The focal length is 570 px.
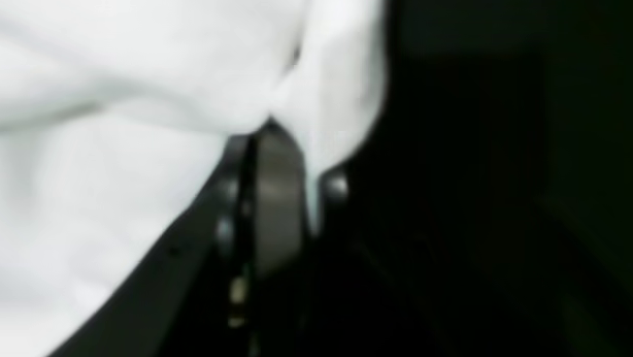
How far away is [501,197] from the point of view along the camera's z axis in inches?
4.89

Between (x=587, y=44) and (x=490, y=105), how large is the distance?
0.105 ft

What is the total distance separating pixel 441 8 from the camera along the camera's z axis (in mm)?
134

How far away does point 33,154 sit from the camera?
0.127m

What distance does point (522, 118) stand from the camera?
130mm

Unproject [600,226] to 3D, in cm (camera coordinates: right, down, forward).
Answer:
(6.3, 1.1, 12.8)

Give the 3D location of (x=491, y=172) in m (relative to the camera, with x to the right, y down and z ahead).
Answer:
(0.038, -0.001, 0.125)

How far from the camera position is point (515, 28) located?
0.138 meters

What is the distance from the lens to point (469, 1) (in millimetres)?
137

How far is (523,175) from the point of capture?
0.125m

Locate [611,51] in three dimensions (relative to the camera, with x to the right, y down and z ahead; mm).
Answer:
(71, -31, 137)

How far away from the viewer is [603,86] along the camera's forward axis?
137 mm

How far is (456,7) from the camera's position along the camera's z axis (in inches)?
5.32

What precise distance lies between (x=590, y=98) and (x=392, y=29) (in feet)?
0.167
